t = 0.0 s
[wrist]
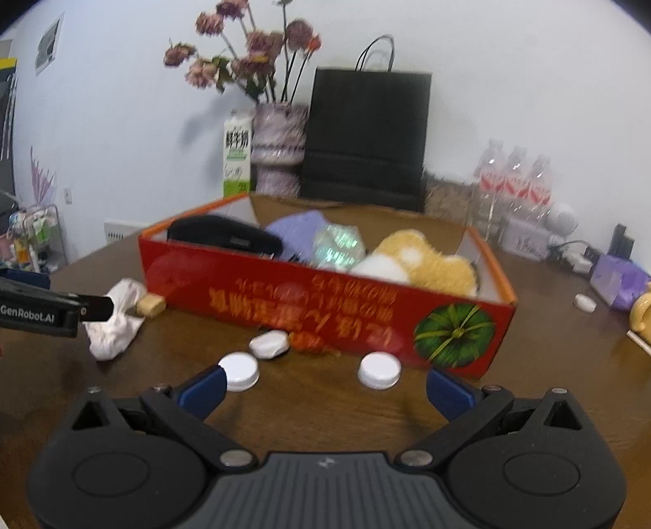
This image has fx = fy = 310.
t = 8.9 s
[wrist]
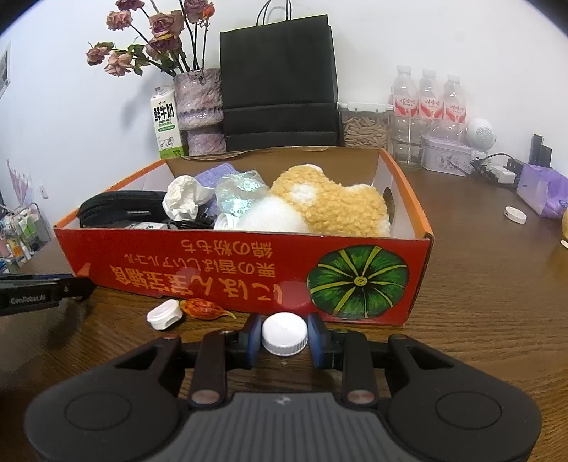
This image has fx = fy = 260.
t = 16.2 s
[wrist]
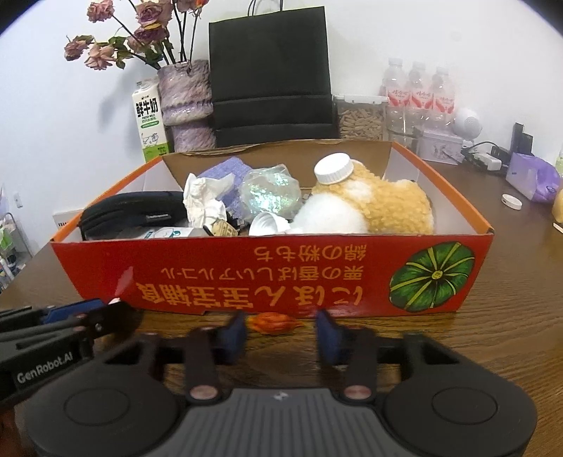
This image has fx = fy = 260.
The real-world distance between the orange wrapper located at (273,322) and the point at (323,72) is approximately 489 mm.
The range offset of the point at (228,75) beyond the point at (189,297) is 286 mm.
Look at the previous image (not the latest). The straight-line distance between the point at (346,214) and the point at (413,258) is 69 mm.
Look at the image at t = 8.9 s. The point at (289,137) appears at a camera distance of 532 mm.
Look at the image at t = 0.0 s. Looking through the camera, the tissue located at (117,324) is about 221 mm away.
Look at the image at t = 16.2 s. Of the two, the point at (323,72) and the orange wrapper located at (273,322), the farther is the point at (323,72).
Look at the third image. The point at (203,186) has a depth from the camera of 233 mm.
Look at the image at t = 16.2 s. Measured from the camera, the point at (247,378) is 144 mm away.
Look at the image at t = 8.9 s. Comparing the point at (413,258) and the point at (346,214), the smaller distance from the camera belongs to the point at (413,258).
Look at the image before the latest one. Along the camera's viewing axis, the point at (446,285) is 198 mm out.
